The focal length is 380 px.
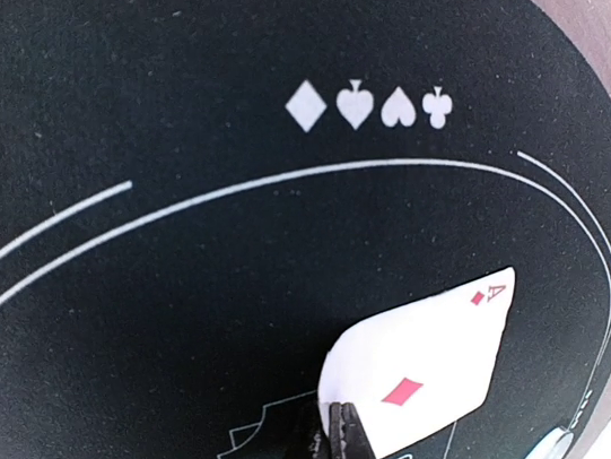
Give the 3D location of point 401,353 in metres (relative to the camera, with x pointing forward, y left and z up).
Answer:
(0.102, -0.027, -0.035)

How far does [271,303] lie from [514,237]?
78 millimetres

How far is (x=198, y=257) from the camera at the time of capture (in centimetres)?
7.1

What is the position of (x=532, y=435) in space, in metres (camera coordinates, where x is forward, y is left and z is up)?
(0.179, -0.133, -0.125)

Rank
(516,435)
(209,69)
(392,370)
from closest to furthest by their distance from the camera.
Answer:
(209,69), (392,370), (516,435)

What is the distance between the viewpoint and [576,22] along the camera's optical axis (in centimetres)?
10.0

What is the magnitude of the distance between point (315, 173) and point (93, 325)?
0.05 metres

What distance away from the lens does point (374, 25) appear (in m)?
0.07

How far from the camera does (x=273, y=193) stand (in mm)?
73

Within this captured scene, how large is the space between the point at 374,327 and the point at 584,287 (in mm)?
122

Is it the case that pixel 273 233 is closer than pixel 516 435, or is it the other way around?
pixel 273 233

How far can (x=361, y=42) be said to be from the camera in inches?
2.81

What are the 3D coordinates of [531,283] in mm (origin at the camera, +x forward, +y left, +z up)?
(120, -80, -20)

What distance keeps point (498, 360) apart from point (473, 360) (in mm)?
17

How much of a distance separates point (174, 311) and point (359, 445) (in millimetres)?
47

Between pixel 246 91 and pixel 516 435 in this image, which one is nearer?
pixel 246 91

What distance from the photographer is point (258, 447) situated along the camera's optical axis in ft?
0.30

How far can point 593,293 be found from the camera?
151mm

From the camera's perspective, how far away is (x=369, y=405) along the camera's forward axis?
10.4 centimetres

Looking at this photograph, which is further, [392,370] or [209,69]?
[392,370]

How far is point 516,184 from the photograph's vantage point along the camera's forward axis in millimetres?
102

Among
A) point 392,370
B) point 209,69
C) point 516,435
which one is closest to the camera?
point 209,69

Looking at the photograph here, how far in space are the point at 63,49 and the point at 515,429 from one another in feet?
0.75
